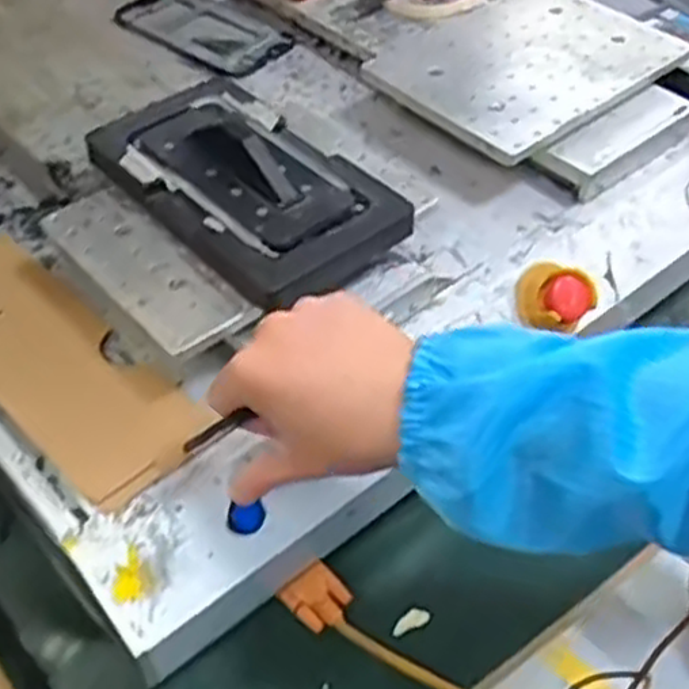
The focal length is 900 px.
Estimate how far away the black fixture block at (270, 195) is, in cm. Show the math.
Edges: (152, 102), (354, 279)
Real size ≈ 16.3 cm
Size in pixels = √((354 - 152)² + (279 - 102)²) = 269 px
Depth = focal length × real size / size in pixels = 900 × 16.3 / 269 = 54.5 cm
